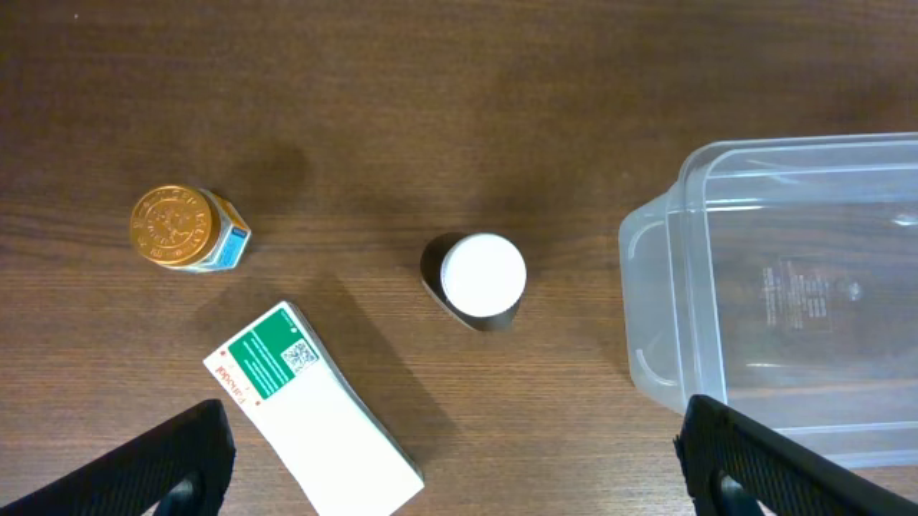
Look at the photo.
open gripper how much for the small gold-lidded jar (centimetres)? Use a full sentence.

The true width of the small gold-lidded jar is 3.8 cm.

Ignore everything else; how wide is the white cap (centimetres)? Use a full sentence.

The white cap measures 3.0 cm across.

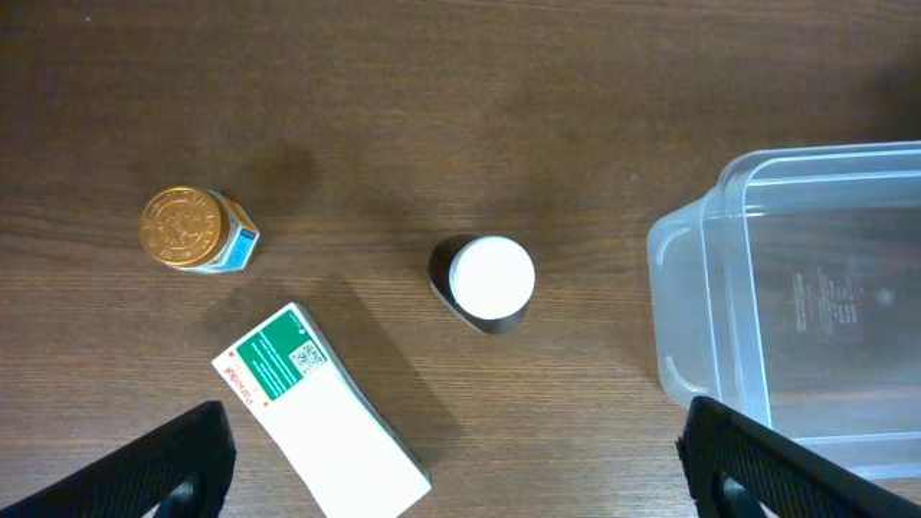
open gripper how much for the gold-lidded jar (centimetres)? Use a full sentence.

The true width of the gold-lidded jar is 3.9 cm.

